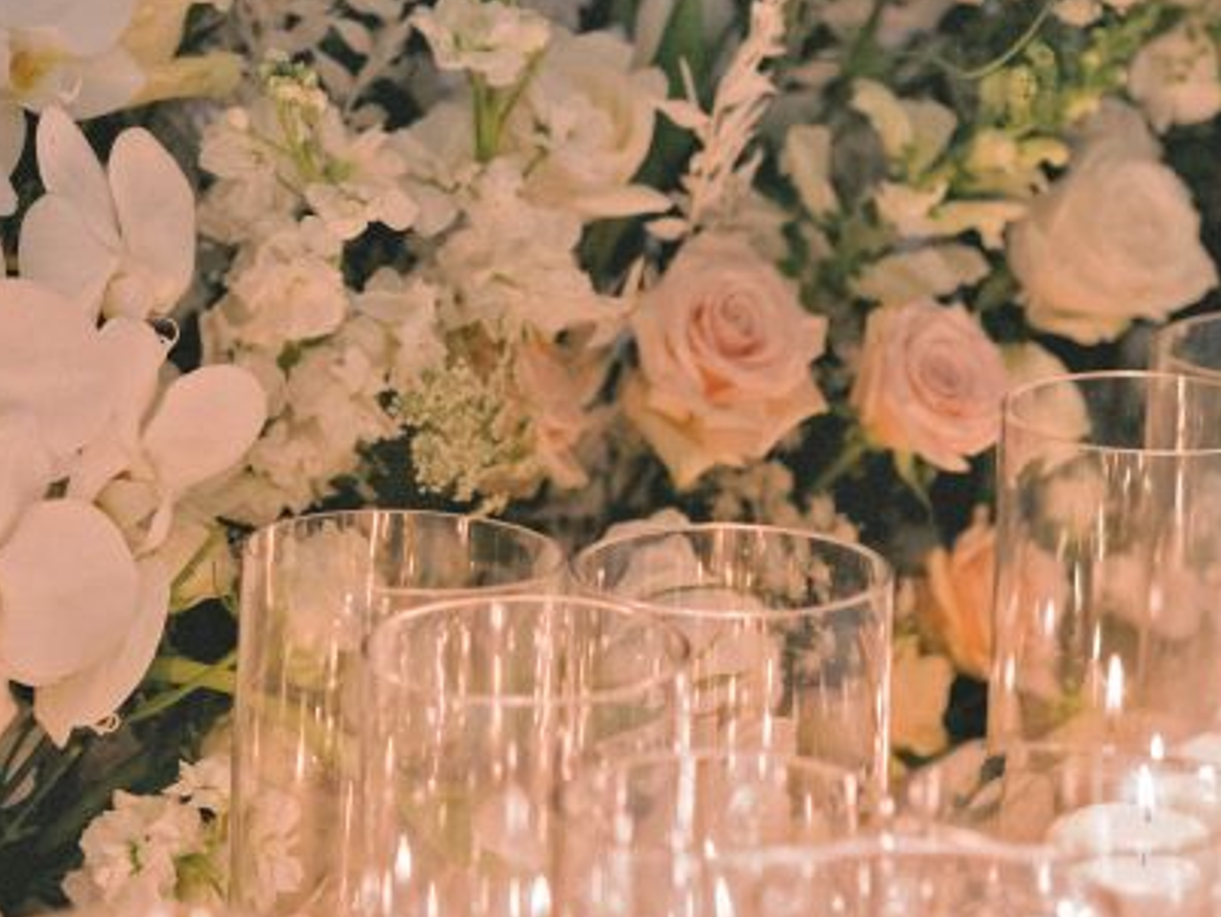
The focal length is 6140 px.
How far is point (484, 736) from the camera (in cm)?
158.5
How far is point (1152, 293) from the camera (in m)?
2.056
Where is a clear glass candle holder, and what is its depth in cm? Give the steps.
Location: (326, 675)
Edges: (235, 900), (408, 508)
Apparent size = √((408 - 235)² + (900 - 508)²) = 428 px
Real size ≈ 11.8 cm
Depth = focal length × real size / apparent size = 6140 × 11.8 / 428 = 169.3 cm
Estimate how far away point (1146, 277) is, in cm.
205.2
